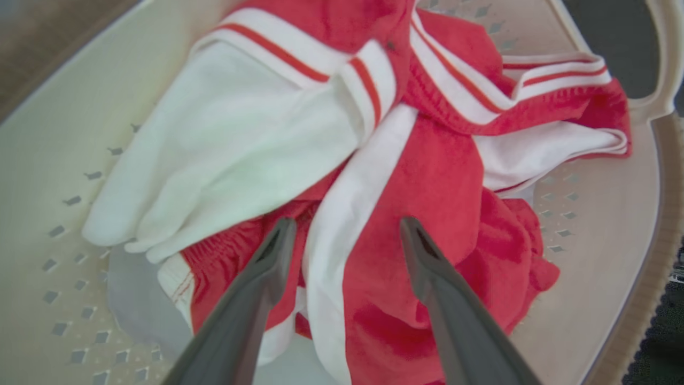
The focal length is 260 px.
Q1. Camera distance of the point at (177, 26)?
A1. 9.0 cm

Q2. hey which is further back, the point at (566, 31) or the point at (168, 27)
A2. the point at (566, 31)

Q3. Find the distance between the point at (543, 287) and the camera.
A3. 14.5 cm

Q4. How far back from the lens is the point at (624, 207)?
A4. 13.8 cm

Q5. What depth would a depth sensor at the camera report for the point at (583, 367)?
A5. 11.3 cm

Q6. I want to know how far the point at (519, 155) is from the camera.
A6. 13.4 cm

